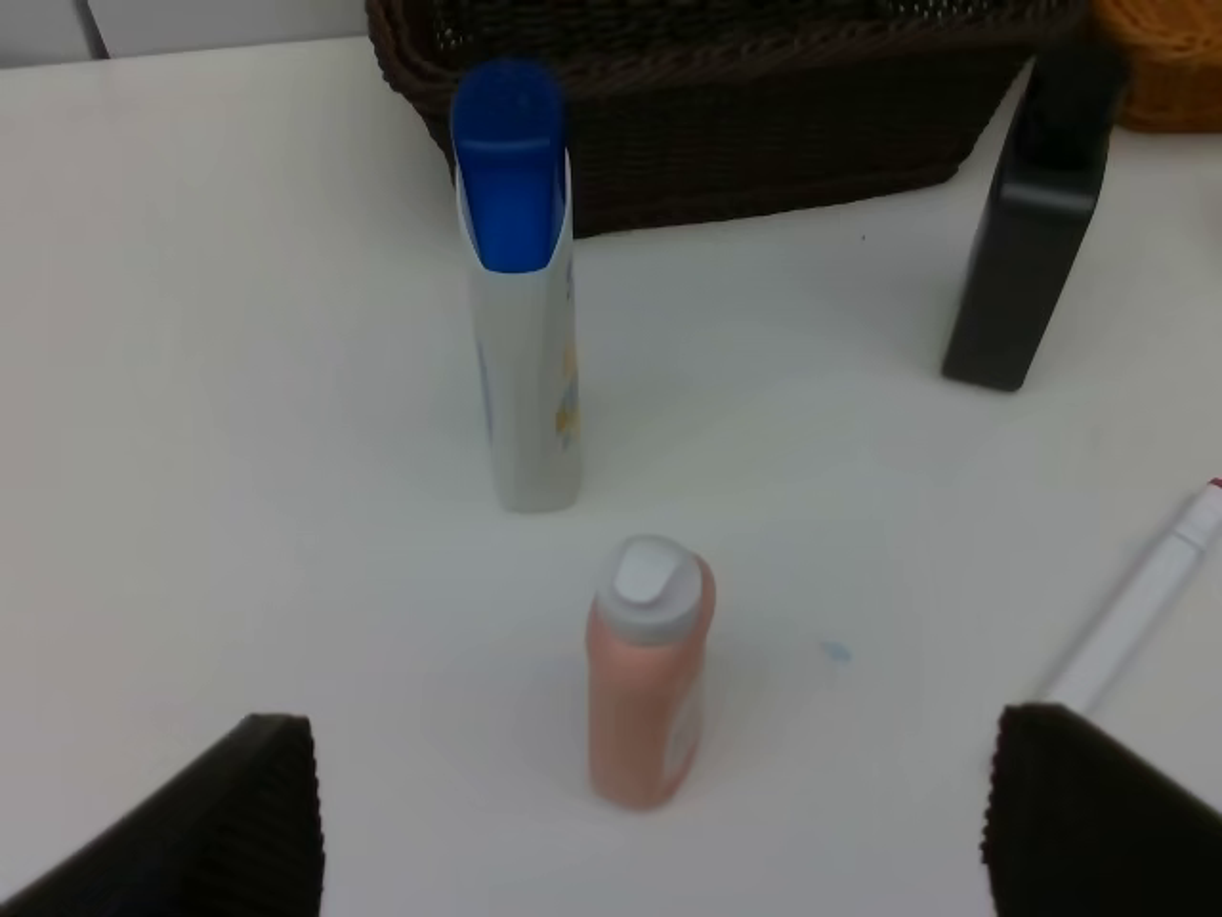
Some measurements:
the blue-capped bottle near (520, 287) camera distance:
34.6 centimetres
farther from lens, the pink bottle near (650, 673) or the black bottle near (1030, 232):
The black bottle
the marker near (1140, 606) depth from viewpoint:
42.6 centimetres
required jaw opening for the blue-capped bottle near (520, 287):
3.2 centimetres
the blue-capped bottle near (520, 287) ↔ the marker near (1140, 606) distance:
25.6 centimetres
